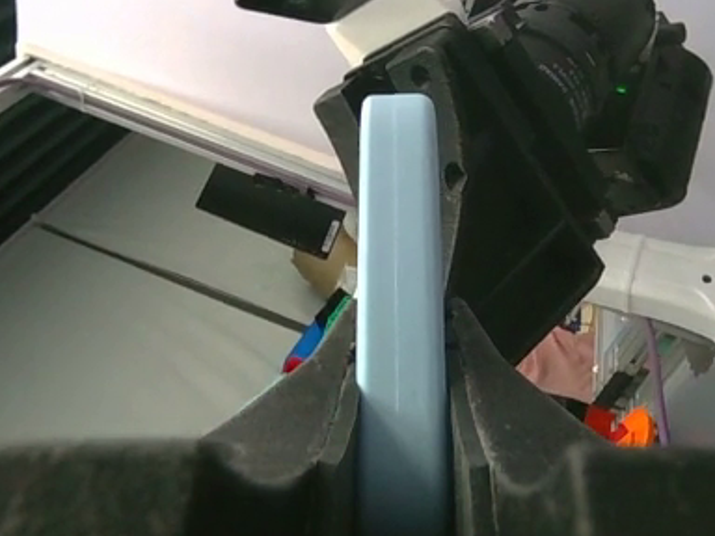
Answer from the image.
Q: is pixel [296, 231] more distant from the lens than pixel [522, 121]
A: Yes.
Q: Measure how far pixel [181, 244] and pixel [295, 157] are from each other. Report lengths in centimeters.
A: 276.3
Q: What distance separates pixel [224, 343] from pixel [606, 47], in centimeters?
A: 306.4
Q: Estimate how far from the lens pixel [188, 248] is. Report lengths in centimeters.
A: 353.6
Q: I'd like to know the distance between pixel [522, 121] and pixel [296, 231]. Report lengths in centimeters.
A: 84.4
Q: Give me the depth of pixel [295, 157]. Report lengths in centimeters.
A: 89.1
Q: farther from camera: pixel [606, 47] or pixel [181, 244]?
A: pixel [181, 244]
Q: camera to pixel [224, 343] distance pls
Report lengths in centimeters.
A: 323.7
